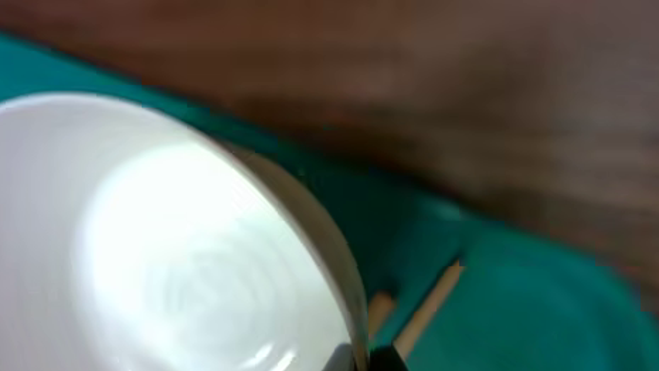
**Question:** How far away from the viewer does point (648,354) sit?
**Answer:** 11.7 cm.

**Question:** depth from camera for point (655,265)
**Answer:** 12.2 cm.

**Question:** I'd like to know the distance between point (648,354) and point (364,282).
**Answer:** 8.3 cm.

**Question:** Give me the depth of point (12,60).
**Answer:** 19.2 cm.

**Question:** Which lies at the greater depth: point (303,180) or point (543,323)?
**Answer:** Point (303,180).

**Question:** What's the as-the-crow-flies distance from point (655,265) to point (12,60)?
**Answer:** 23.9 cm.

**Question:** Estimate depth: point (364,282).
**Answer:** 14.9 cm.

